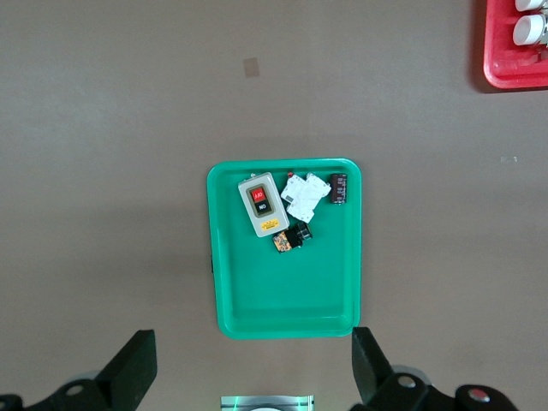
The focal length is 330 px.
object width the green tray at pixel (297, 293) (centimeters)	26.5
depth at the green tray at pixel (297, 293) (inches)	24.7
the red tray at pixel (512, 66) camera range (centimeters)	53.8
